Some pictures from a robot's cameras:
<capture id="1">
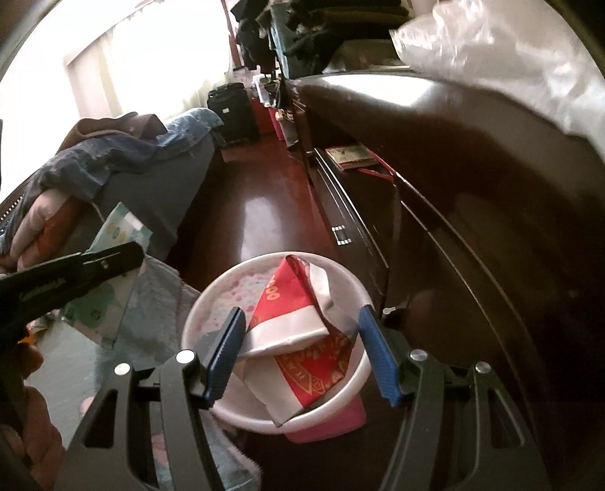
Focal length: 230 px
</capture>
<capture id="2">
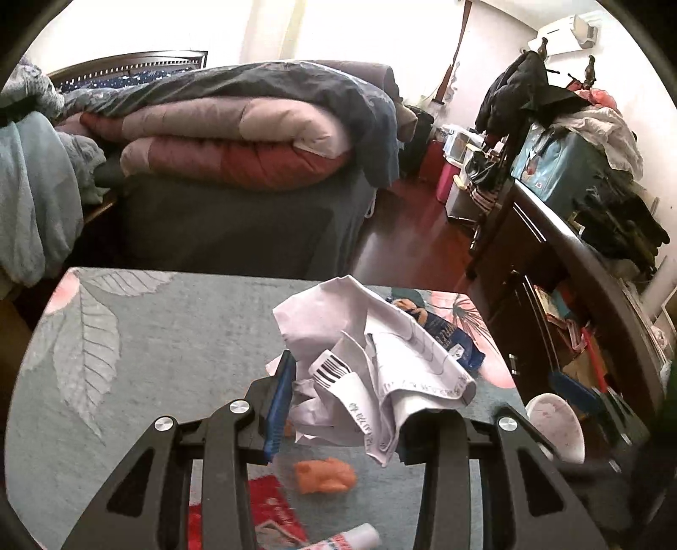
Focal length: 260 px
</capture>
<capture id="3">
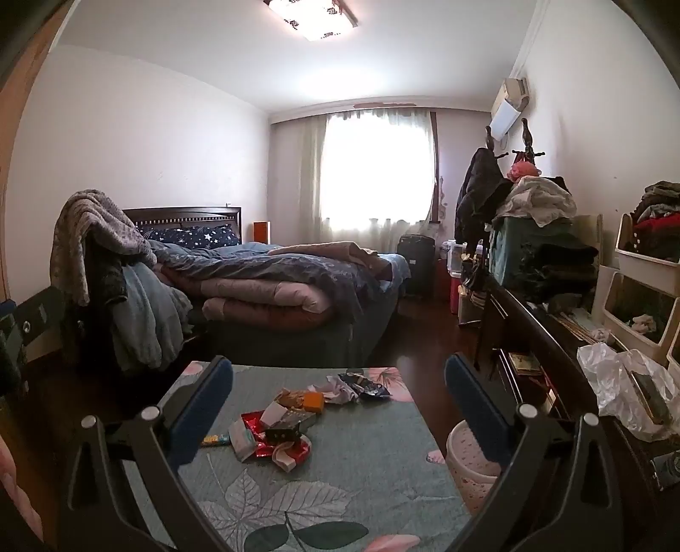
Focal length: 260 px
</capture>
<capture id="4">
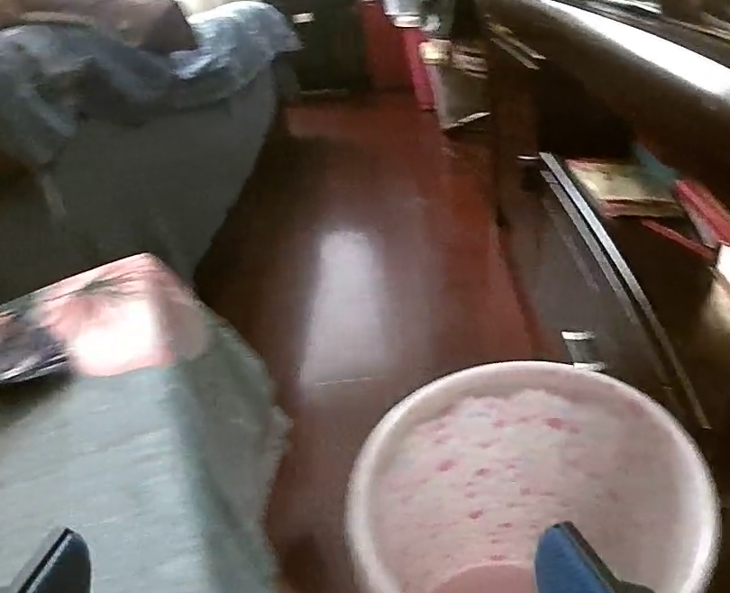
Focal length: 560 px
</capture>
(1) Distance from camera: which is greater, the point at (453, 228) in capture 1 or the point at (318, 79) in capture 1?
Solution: The point at (318, 79) in capture 1
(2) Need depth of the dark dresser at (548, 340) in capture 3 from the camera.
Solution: 540 mm
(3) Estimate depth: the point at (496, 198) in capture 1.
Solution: 90 mm
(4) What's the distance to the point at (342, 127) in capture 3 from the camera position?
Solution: 3150 mm
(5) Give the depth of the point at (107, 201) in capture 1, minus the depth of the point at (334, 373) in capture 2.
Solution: 404 mm
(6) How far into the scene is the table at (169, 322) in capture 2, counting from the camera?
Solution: 212 mm
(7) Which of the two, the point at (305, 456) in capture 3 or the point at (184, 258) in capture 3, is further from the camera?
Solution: The point at (184, 258) in capture 3
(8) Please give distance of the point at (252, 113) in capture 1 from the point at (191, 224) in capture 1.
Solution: 1715 mm
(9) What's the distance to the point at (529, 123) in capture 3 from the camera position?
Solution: 1553 mm
